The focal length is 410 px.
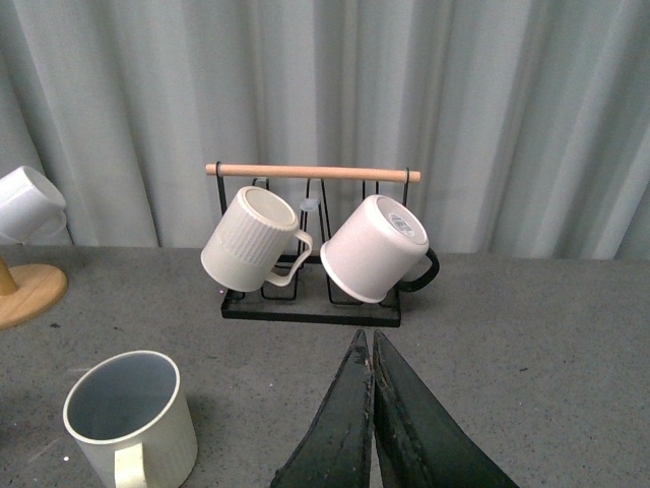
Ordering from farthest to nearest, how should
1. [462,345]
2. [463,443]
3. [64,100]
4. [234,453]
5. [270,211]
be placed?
[64,100], [462,345], [270,211], [234,453], [463,443]

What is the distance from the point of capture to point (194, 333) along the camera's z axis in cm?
49.0

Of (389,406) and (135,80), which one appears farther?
(135,80)

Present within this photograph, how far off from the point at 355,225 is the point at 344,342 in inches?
5.77

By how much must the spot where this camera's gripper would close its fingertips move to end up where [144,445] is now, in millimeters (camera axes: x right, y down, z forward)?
(-133, 113, 176)

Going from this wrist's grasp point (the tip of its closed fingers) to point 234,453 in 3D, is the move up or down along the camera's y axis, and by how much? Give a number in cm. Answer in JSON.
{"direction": "down", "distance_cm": 16.1}

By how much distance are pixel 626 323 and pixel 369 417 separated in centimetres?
58.0

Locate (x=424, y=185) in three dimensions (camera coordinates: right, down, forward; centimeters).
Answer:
(15.5, -10.0, 63.7)

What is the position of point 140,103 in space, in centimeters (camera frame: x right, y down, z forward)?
(-25.6, -20.1, 55.5)

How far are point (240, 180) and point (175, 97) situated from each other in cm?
15.2

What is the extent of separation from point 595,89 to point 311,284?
45.0cm

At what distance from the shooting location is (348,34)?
0.526m

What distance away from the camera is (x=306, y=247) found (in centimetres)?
52.5

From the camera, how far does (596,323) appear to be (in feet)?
1.675

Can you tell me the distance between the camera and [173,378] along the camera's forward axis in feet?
1.062

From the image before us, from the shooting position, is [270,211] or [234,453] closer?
[234,453]

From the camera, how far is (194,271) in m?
0.602

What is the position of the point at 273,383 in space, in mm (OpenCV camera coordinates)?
(-55, 143, 427)

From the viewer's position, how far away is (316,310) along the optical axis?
52.5 centimetres

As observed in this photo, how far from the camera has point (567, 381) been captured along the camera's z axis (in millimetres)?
431

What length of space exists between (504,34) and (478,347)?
380mm

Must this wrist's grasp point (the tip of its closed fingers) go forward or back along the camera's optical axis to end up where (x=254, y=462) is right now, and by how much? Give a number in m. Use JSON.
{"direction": "forward", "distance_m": 0.253}

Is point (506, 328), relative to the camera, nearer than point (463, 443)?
No

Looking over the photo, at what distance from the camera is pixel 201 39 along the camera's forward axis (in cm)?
48.9

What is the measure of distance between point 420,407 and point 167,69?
0.560 metres

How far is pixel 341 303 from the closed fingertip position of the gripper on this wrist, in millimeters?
431

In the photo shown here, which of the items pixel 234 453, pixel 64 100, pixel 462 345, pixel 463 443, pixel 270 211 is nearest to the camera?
pixel 463 443
